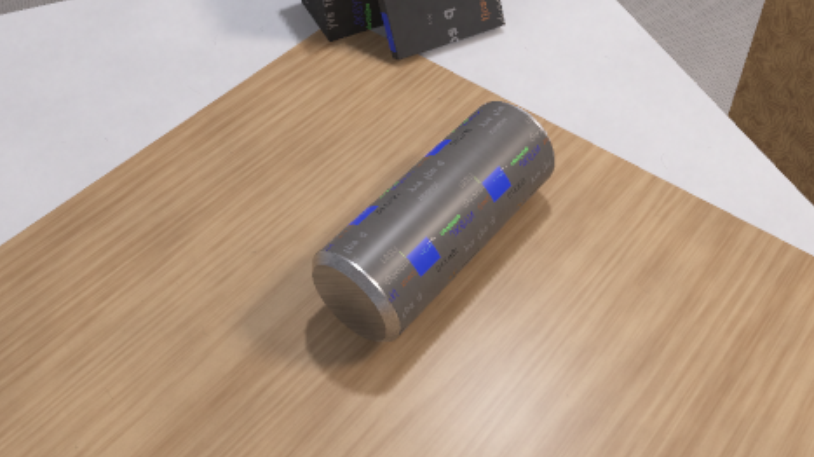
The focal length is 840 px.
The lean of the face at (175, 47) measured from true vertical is 90 deg.
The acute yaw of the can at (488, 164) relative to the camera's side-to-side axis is 50 deg.
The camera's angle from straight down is 40 deg.
